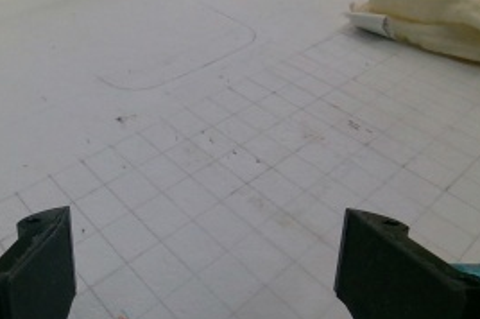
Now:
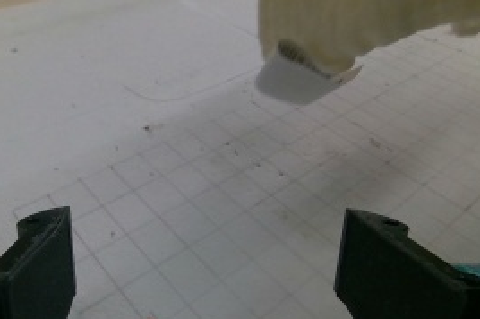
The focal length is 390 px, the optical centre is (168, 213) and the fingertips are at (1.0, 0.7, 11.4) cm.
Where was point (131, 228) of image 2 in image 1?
[103, 224]
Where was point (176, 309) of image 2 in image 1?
[148, 306]
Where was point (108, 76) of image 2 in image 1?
[80, 66]
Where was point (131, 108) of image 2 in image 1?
[103, 99]
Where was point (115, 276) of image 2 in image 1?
[85, 275]
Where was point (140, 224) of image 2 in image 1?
[112, 220]
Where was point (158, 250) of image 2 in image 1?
[130, 245]
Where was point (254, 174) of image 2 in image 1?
[229, 163]
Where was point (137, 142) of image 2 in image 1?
[109, 134]
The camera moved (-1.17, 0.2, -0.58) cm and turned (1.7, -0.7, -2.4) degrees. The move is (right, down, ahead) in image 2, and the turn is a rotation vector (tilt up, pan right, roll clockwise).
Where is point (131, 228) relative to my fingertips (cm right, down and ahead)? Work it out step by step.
Match in image 1: (103, 224)
Lens distortion: small
With the camera's turn undone = (103, 224) rotated by (-1.7, 0.7, 2.4) degrees = (107, 233)
Disparity in x = 107 - 131 = -24 px
Pixels from centre = 107 - 168 = -61 px
Depth = (focal length * move right - pixels from centre * move ahead) / disparity = (390 * (-1.17) - (-61) * (-0.58)) / (-24) = (-456.3 - 35.38) / (-24) = -491.68 / (-24) = 20.5 cm
Right of the camera = (x - centre x) * depth / focal length = (131 - 168) * 20.5 / 390 = -1.9 cm
Down from the camera = (y - centre y) * depth / focal length = (228 - 213) * 20.5 / 390 = 0.8 cm
From the fingertips = (right, down, depth) - fingertips = (-1.9, 0.8, 20.5) - (1.0, 0.7, 11.4) = (-2.9, 0.1, 9.1) cm
Is that point where the fingertips would close? no
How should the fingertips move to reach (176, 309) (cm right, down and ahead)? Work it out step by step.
Match in image 1: (148, 306)
Lens distortion: small
With the camera's turn undone = (148, 306) rotated by (-1.7, 0.7, 2.4) degrees = (148, 317)
Disparity in x = 148 - 176 = -28 px
Pixels from centre = 148 - 168 = -20 px
Depth = (focal length * move right - pixels from centre * move ahead) / disparity = (390 * (-1.17) - (-20) * (-0.58)) / (-28) = (-456.3 - 11.6) / (-28) = -467.9 / (-28) = 16.7 cm
Right of the camera = (x - centre x) * depth / focal length = (176 - 168) * 16.7 / 390 = 0.3 cm
Down from the camera = (y - centre y) * depth / focal length = (309 - 213) * 16.7 / 390 = 4.1 cm
From the fingertips = (right, down, depth) - fingertips = (0.3, 4.1, 16.7) - (1.0, 0.7, 11.4) = (-0.7, 3.4, 5.3) cm
Is that point where the fingertips would close? no
